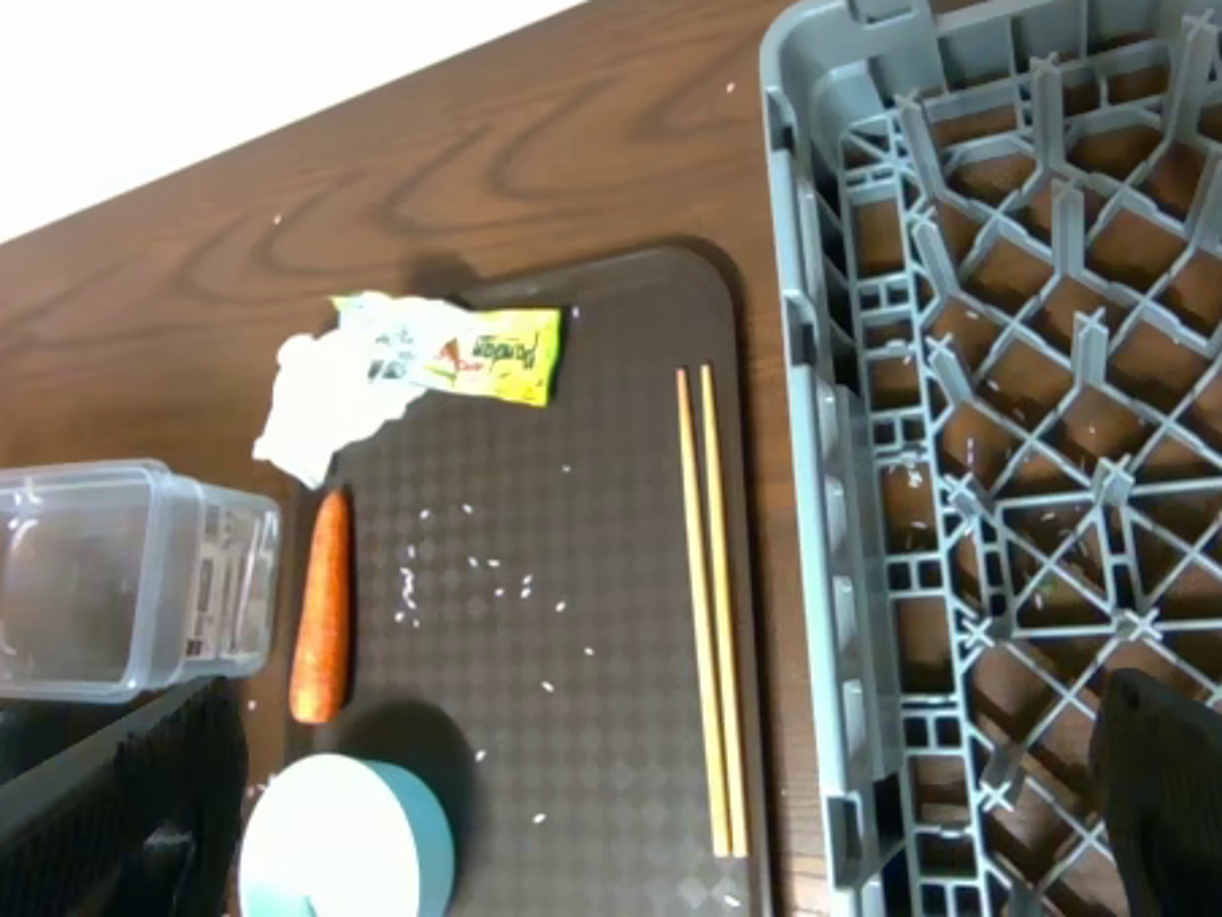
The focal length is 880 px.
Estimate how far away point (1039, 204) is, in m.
0.402
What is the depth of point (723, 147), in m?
0.494
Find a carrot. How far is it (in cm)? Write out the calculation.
Position in the image: (320, 650)
Opposite edges: (313, 724), (342, 493)
Size in pixels = sqrt((342 - 313)^2 + (724 - 493)^2) = 233 px
Real size: about 13.5 cm
Depth = focal length * real size / size in pixels = 880 * 13.5 / 233 = 51.0 cm
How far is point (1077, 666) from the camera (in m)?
0.363
